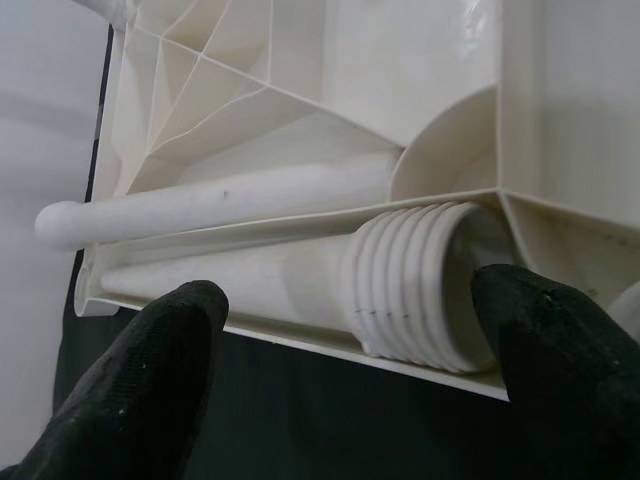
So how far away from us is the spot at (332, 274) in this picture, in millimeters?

Roughly 119 millimeters.

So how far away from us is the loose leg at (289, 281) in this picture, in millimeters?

Roughly 135 millimeters.

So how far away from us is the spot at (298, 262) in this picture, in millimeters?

Roughly 135 millimeters.

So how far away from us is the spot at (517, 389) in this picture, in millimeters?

Roughly 78 millimeters.

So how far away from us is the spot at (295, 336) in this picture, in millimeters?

Roughly 143 millimeters.

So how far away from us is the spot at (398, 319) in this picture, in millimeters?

Roughly 97 millimeters.

